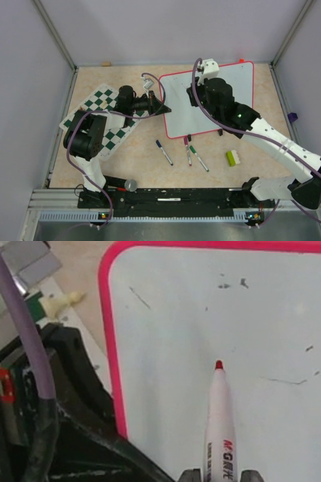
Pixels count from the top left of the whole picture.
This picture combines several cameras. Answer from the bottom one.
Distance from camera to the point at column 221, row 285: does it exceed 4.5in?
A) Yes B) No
A)
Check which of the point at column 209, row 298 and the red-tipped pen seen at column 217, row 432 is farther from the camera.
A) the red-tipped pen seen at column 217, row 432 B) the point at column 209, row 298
B)
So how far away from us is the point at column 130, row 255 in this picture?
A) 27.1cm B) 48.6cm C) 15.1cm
A)
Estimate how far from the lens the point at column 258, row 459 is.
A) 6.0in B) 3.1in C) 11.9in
C)
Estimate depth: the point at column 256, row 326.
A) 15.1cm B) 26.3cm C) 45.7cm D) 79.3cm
B)
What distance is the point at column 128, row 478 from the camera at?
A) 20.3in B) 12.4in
B)
